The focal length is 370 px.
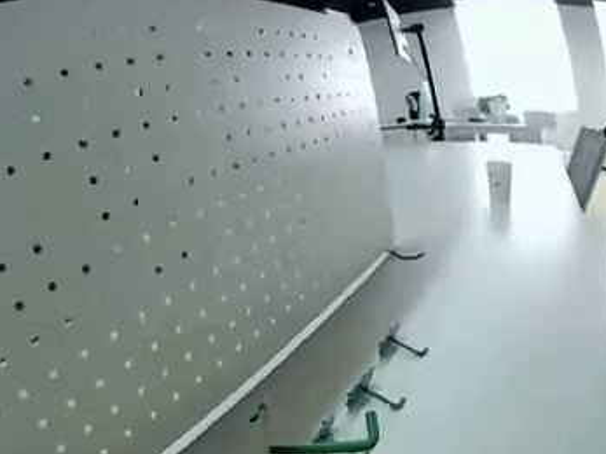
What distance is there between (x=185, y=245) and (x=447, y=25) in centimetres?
585.6

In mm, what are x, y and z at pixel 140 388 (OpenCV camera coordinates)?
(-121, 118, 237)

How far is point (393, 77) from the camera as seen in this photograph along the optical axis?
200.48 inches

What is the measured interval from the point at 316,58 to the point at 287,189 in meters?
0.177

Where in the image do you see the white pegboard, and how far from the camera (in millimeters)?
(74, 240), 199 millimeters

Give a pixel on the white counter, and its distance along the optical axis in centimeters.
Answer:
(514,397), 26.0 centimeters

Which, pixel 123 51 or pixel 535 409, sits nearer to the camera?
pixel 123 51

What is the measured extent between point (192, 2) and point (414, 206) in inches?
26.55

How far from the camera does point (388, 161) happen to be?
4.870 feet

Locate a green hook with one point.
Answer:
[330, 444]

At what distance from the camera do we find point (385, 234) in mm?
580

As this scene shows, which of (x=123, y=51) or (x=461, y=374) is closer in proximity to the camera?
(x=123, y=51)

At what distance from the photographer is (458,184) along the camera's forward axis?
3.237 ft

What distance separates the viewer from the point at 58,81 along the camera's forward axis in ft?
0.605

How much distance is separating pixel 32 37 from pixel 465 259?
57.6 cm

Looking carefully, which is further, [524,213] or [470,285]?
[524,213]

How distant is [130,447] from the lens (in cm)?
22.4

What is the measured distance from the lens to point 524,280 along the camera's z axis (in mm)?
440

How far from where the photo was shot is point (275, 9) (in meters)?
0.351

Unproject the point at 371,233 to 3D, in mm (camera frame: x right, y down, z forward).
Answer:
(100, 7, 537)
